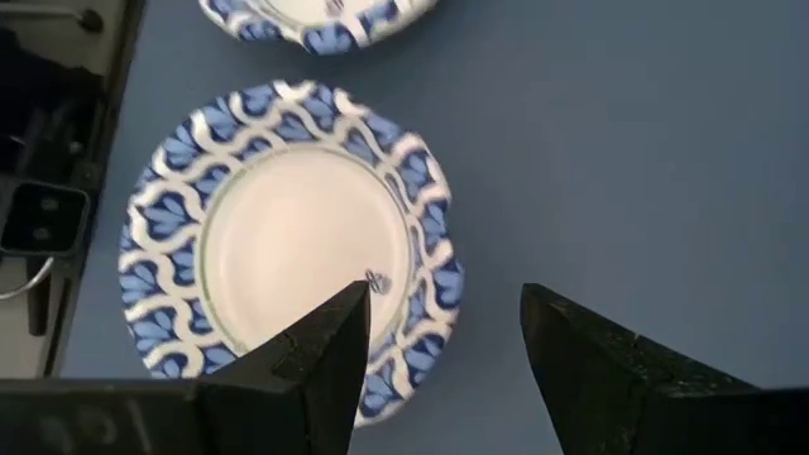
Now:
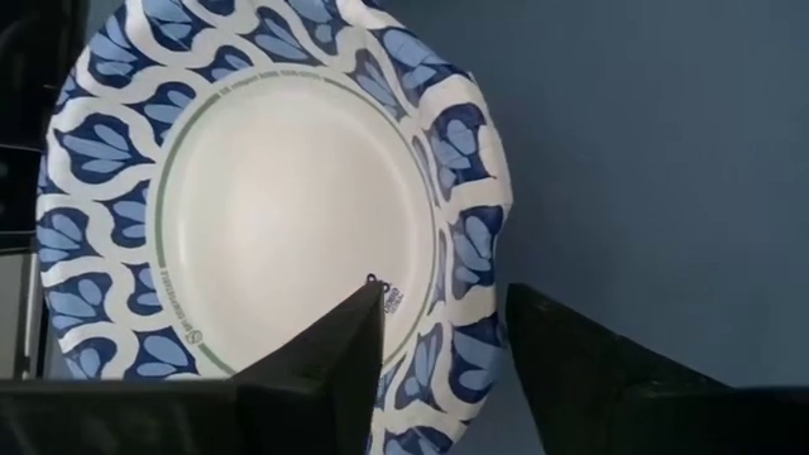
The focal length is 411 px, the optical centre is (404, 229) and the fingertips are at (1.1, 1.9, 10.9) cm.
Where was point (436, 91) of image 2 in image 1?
[399, 143]
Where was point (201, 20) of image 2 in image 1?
[243, 123]
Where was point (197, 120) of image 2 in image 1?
[230, 189]
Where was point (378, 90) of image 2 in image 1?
[361, 150]
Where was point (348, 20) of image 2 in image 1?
[343, 112]
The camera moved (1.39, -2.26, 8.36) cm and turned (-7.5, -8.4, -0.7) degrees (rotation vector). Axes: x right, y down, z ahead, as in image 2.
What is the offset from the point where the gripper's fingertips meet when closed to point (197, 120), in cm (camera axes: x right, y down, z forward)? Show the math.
In image 1: (230, 189)
Lens distortion: small
Corrected for the turn = (230, 189) rotated by (7.5, 8.4, 0.7) degrees = (295, 135)
Parallax in x = 295 - 197 = 98 px
Pixels from centre = 295 - 404 = -109 px
Depth = (focal length * move right - pixels from centre * move ahead) / parallax = (411 * 1.39 - (-109) * 8.36) / 98 = (571.29 - (-911.24)) / 98 = 1482.53 / 98 = 15.1 cm
Right of the camera = (x - centre x) * depth / focal length = (197 - 404) * 15.1 / 411 = -7.6 cm
Down from the camera = (y - centre y) * depth / focal length = (120 - 229) * 15.1 / 411 = -4.0 cm
Offset = (right, down, depth) - fingertips = (-7.6, -4.0, 15.1) - (1.1, 1.9, 10.9) = (-8.7, -5.9, 4.2) cm
Between the fingers? no
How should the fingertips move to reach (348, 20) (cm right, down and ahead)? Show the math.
In image 1: (343, 112)
Lens distortion: small
Corrected for the turn = (343, 112) rotated by (7.5, 8.4, 0.7) degrees = (404, 52)
Parallax in x = 404 - 348 = 56 px
Pixels from centre = 404 - 404 = 0 px
Depth = (focal length * move right - pixels from centre * move ahead) / parallax = (411 * 1.39 - 0 * 8.36) / 56 = (571.29 - 0) / 56 = 571.29 / 56 = 10.2 cm
Right of the camera = (x - centre x) * depth / focal length = (348 - 404) * 10.2 / 411 = -1.4 cm
Down from the camera = (y - centre y) * depth / focal length = (20 - 229) * 10.2 / 411 = -5.2 cm
Offset = (right, down, depth) - fingertips = (-1.4, -5.2, 10.2) - (1.1, 1.9, 10.9) = (-2.5, -7.1, -0.7) cm
Between the fingers? no
